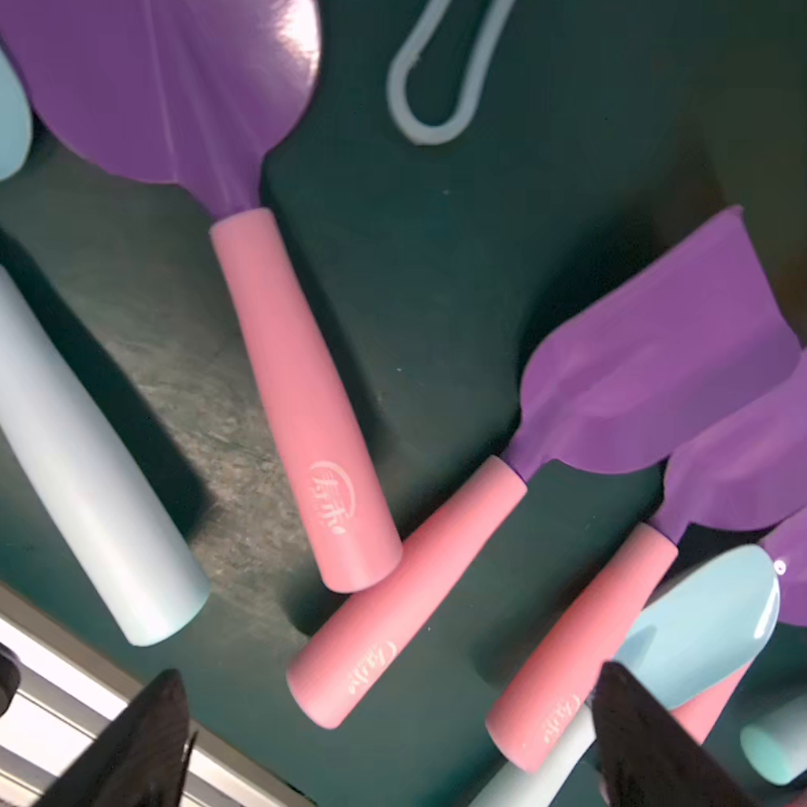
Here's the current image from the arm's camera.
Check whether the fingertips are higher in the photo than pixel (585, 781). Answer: Yes.
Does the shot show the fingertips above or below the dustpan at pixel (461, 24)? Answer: Below.
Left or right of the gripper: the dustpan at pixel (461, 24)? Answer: Right.
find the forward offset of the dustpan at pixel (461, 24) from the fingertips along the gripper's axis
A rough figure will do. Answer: Roughly 4 inches.
